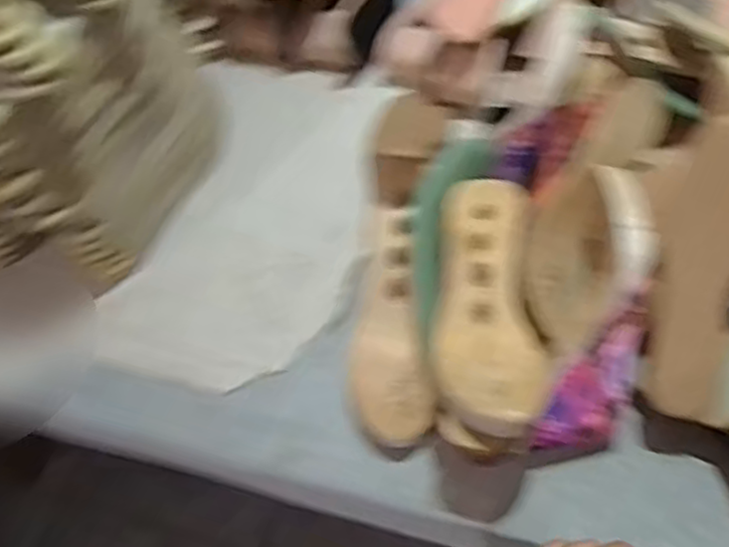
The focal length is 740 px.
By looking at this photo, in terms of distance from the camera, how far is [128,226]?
758 mm

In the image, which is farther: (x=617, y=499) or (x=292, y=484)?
(x=292, y=484)

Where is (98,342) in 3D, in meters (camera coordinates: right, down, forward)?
(-0.238, 0.065, 0.726)

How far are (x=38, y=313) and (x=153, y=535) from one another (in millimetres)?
647

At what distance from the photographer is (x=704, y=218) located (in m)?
0.543

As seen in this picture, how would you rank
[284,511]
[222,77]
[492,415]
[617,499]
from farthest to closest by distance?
[284,511] → [222,77] → [617,499] → [492,415]

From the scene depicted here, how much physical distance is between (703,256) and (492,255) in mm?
169

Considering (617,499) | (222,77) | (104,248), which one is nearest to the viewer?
(617,499)

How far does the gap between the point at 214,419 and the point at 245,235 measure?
0.619 ft

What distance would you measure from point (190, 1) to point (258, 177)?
8.99 inches

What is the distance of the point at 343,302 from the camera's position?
718 millimetres

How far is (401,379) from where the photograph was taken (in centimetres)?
64.4

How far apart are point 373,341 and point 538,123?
0.245 meters

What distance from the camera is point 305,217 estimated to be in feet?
2.515

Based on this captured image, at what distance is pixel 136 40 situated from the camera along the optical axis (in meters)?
0.688

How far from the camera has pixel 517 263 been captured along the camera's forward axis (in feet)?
1.973

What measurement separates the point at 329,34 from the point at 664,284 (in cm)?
46.7

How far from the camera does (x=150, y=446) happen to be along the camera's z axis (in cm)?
66.6

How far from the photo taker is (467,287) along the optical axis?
0.596 metres

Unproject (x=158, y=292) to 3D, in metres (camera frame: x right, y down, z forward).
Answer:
(-0.190, 0.020, 0.742)

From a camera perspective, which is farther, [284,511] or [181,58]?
[284,511]

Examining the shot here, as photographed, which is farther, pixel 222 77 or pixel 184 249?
pixel 222 77

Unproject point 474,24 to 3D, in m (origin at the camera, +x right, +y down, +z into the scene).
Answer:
(0.120, -0.263, 0.785)
